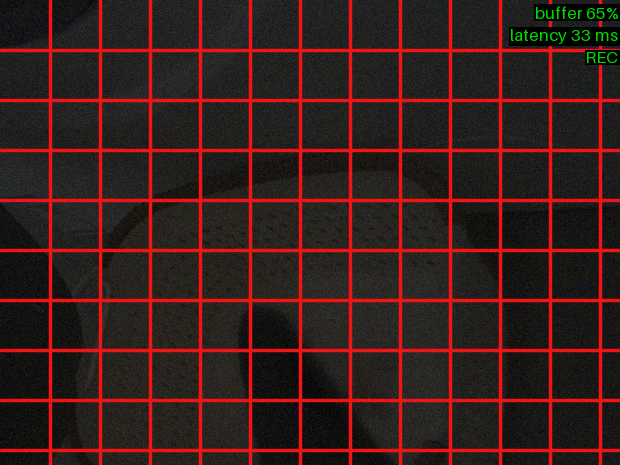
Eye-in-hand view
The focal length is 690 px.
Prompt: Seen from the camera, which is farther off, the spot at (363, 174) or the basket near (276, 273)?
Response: basket near (276, 273)

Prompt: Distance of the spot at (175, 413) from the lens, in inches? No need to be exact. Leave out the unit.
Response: 22

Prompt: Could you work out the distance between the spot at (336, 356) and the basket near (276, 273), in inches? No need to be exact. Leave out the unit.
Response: 3

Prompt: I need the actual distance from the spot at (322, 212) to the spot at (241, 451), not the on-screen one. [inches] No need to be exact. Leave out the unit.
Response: 8

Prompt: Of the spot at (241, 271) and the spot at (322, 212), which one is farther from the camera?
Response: spot at (241, 271)

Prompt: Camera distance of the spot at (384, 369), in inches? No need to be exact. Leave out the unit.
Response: 20

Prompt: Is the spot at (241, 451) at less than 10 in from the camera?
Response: no

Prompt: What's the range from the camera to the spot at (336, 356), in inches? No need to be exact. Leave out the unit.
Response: 21

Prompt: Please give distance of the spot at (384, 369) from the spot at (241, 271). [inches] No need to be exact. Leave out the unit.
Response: 5

